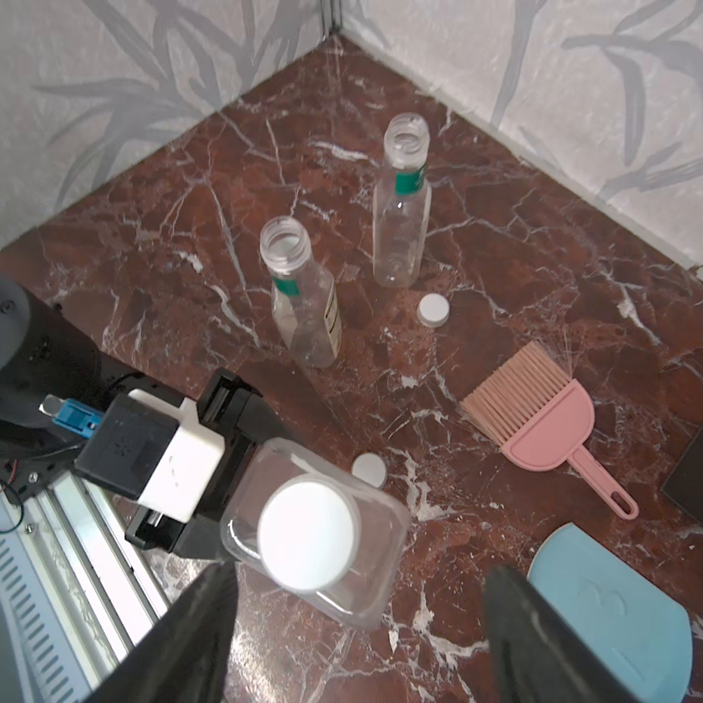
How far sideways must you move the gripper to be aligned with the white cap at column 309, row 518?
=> Left by 1.9 centimetres
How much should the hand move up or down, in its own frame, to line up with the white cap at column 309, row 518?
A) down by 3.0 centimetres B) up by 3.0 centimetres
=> A) down by 3.0 centimetres
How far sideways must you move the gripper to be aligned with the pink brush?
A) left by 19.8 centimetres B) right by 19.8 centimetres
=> B) right by 19.8 centimetres
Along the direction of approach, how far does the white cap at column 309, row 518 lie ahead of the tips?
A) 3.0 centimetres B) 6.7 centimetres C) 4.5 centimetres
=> C) 4.5 centimetres
